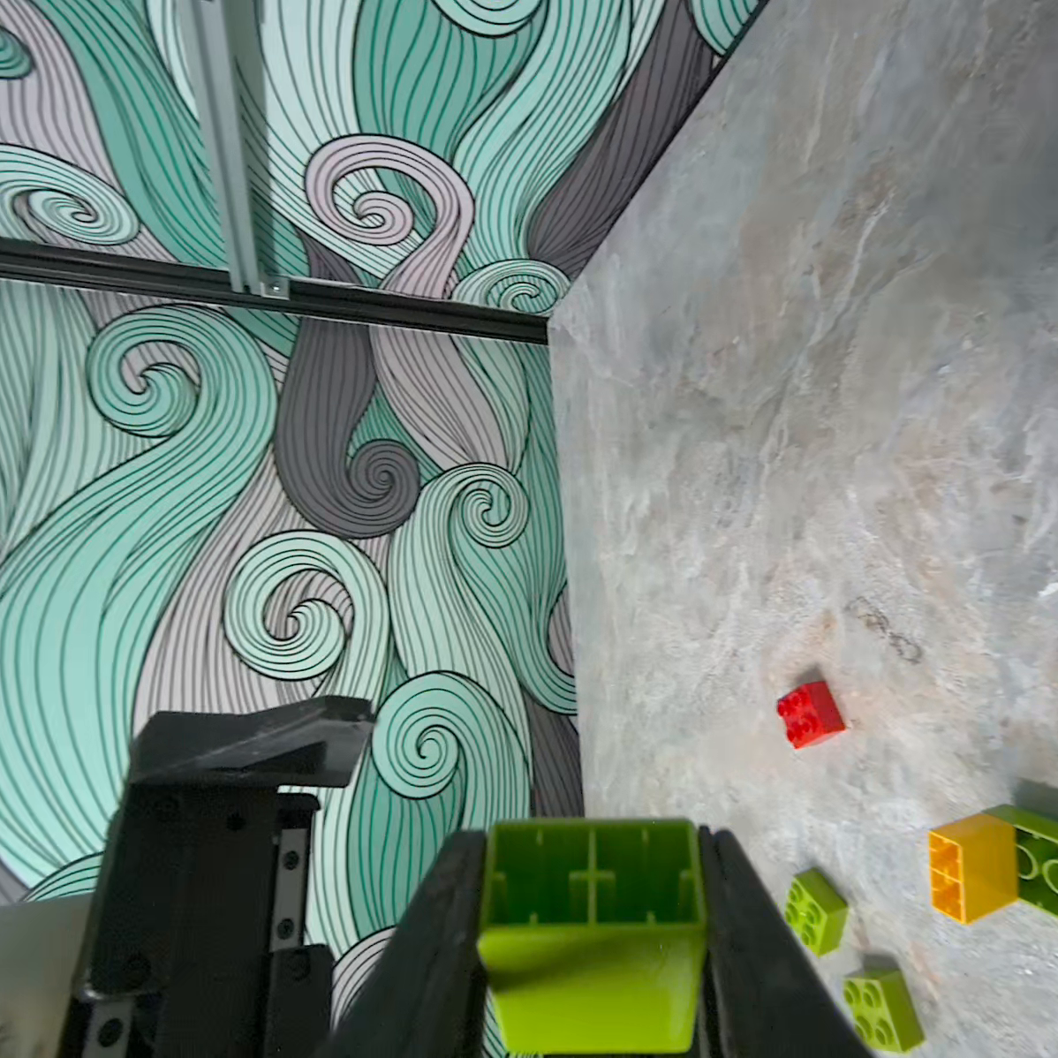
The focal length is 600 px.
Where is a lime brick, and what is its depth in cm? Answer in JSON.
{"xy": [593, 926], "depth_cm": 7.4}
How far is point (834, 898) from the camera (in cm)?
38.0
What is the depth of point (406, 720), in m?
0.74
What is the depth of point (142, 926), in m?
0.18
